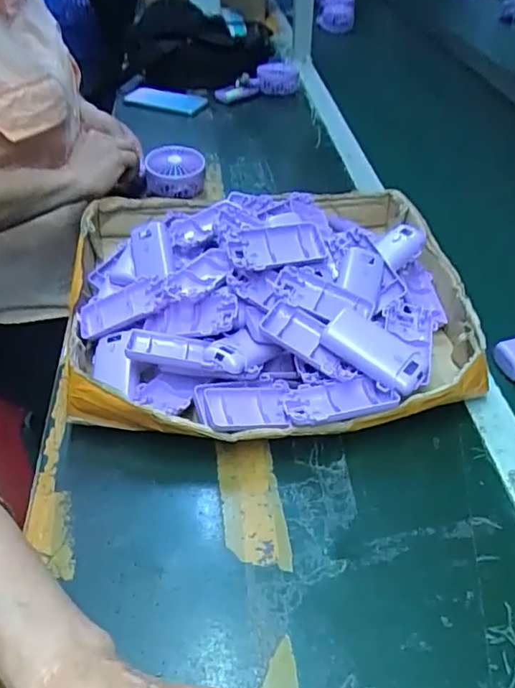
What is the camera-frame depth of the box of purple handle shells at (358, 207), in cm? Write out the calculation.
Edge pixels: (63, 351), (485, 338)
Actual span across the view ~ 44.6 cm
Span in the image = sqrt((485 - 63)**2 + (351 - 338)**2) = 422 px
Focal length ~ 550 px
Depth = focal length * actual span / span in the image = 550 * 44.6 / 422 = 58.1 cm
